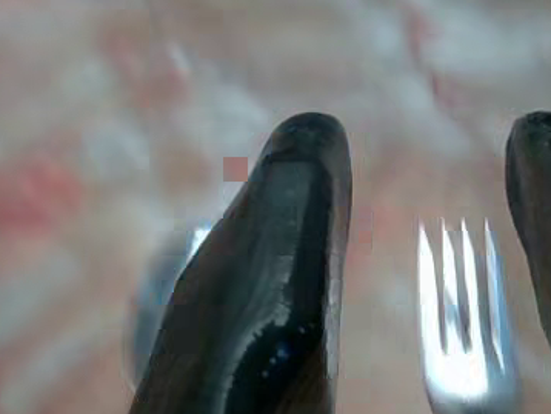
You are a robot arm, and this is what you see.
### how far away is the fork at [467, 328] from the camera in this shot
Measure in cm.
Roughly 16.7 cm from the viewpoint.

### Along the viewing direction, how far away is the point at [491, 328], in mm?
It's roughly 165 mm from the lens.

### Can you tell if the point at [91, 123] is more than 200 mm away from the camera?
Yes

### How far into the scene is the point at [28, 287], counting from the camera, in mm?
It's about 210 mm away.

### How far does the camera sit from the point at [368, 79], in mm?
Depth: 281 mm.

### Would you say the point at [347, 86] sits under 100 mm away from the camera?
No

